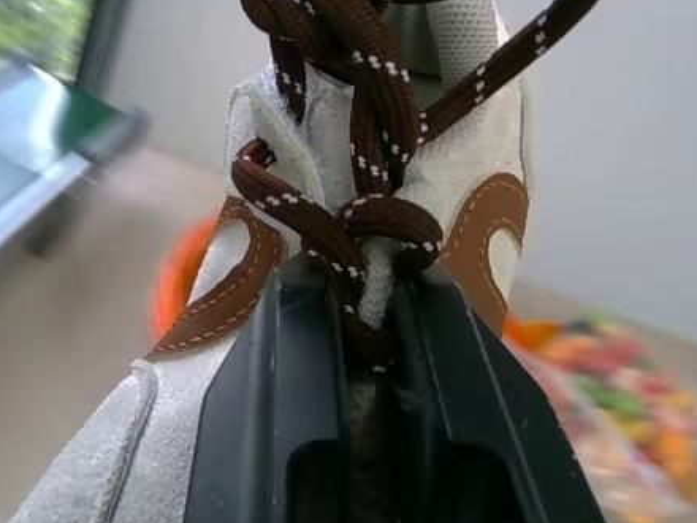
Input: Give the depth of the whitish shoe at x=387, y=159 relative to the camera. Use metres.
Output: 0.090
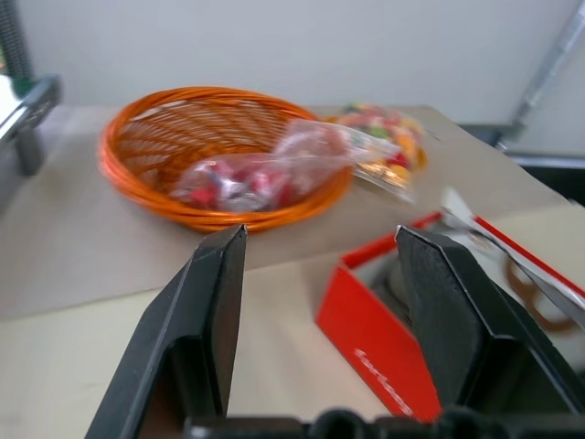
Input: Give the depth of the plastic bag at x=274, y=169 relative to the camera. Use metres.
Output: 0.354
